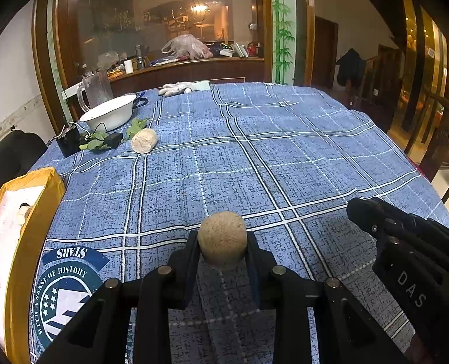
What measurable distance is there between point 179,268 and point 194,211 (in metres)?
0.10

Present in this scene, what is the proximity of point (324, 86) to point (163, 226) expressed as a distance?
473.4 cm

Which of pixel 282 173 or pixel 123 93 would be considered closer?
pixel 282 173

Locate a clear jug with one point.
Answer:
(96, 88)

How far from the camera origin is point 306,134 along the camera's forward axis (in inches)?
11.57

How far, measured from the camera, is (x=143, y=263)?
5.27 inches

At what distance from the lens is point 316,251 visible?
0.446ft

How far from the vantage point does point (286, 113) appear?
1.187 ft

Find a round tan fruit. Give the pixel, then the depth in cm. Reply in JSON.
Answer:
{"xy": [222, 241], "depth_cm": 9.6}

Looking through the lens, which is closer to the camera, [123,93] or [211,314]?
[211,314]

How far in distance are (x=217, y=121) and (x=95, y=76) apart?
0.39 metres

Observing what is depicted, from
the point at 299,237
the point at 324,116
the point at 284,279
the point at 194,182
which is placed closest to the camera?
the point at 284,279

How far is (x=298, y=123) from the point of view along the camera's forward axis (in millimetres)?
327

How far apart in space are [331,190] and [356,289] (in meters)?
0.12

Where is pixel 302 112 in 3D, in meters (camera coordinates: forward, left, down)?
(0.367, -0.178, -0.161)

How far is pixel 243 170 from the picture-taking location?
0.22m

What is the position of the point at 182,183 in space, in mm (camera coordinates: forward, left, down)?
(207, 49, 2)

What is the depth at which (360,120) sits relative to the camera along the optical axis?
31.5 centimetres

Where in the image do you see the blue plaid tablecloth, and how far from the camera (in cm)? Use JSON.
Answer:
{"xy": [253, 154], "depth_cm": 24.5}

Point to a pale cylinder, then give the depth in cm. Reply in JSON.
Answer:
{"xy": [144, 141], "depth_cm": 24.9}

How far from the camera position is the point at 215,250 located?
94 mm

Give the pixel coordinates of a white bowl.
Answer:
(109, 110)
